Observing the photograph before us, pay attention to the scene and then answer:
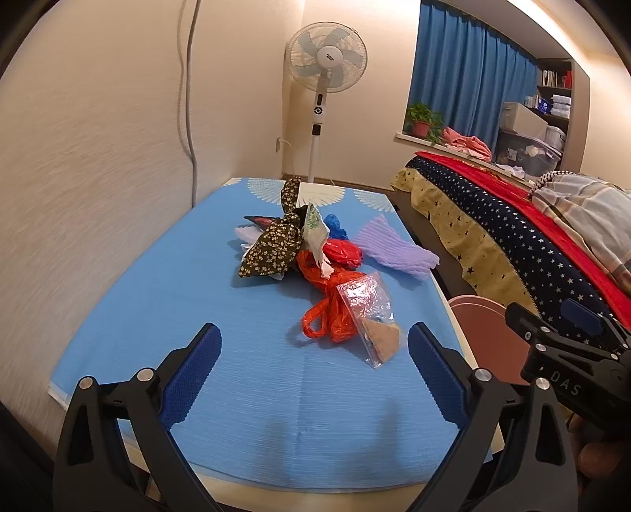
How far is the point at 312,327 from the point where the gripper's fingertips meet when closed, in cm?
13.2

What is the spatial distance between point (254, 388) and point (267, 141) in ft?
3.56

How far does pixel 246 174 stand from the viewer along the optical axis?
31.93 inches

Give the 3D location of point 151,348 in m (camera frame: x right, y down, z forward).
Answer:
(-0.170, 0.094, 0.196)

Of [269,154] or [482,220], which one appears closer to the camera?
[482,220]

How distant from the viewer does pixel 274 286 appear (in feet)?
1.02

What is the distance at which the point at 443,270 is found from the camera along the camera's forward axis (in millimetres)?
723

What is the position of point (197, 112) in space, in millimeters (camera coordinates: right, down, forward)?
(-234, -284, 375)

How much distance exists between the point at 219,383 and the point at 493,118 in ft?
9.48

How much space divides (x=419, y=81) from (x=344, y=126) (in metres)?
1.11

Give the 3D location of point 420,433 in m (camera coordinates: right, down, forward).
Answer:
(0.094, 0.160, 0.162)

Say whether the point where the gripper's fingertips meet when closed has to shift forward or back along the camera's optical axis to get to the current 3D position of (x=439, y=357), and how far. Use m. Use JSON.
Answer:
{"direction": "back", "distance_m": 0.054}

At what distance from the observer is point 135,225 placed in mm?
284

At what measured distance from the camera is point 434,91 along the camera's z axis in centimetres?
169.5

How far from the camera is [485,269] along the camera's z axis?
501 mm

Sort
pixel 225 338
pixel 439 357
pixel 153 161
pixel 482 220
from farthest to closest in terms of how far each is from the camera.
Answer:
pixel 482 220 > pixel 153 161 > pixel 225 338 > pixel 439 357

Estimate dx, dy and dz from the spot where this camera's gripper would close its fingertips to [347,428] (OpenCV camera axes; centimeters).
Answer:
(2.7, 11.0, 3.7)

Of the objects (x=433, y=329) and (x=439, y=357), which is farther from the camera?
(x=433, y=329)

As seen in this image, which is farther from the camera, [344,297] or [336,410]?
[344,297]

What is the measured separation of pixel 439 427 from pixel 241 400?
0.18 meters

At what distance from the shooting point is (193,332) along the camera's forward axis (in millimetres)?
227

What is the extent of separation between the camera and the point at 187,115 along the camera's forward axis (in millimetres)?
332

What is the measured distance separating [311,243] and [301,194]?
341 mm

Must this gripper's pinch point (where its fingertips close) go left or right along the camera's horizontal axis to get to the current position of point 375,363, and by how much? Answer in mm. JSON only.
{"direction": "right", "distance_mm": 61}

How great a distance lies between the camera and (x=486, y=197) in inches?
21.21

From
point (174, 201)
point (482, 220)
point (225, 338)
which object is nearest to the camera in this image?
point (225, 338)

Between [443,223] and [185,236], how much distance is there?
2.497ft
